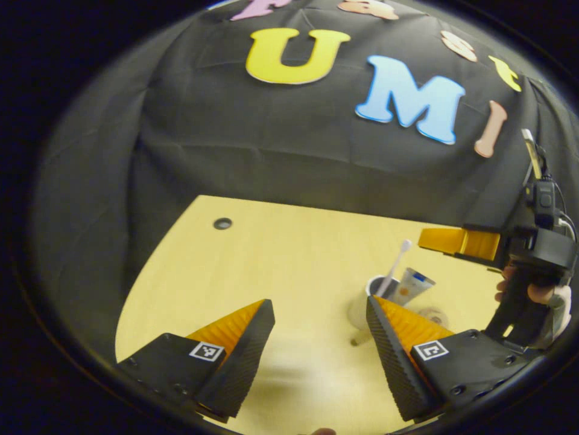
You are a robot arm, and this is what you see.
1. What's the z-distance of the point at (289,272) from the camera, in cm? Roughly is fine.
42 centimetres.
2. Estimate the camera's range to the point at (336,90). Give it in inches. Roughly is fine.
14 inches.
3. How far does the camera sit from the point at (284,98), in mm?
379 millimetres.
